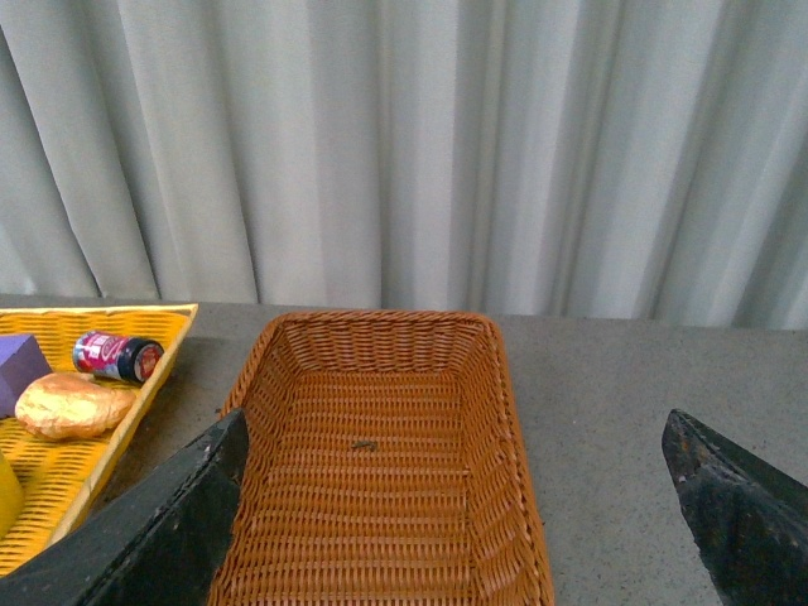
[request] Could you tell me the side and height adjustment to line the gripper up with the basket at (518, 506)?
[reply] 68 mm right / 214 mm down
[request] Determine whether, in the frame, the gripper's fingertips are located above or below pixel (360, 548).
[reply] above
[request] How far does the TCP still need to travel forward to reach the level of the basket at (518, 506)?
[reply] ~149 mm
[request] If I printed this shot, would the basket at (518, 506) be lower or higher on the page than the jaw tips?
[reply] lower
